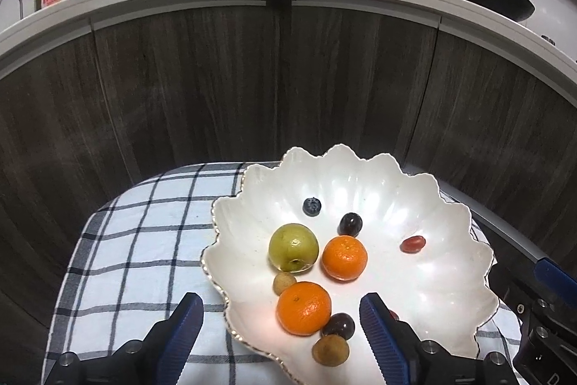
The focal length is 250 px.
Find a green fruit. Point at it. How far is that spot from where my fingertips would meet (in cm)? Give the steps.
Where the fingertips would meet: pixel (280, 296), depth: about 13.1 cm
Green fruit: pixel (294, 245), depth: about 23.0 cm
Forward = object depth - fingertip depth = 23.0 - 13.1 = 9.9 cm
Right of the fingertips: about 1.3 cm
Down from the fingertips: about -2.0 cm
Total distance = sqrt(forward^2 + right^2 + down^2) = sqrt(9.9^2 + 1.3^2 + (-2.0)^2) = 10.2 cm
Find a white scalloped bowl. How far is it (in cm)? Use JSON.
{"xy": [436, 288], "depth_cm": 23.4}
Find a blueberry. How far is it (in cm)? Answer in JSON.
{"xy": [312, 204], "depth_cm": 30.6}
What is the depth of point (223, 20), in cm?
39.3
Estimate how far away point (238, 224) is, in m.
0.252
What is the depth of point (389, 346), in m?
0.078
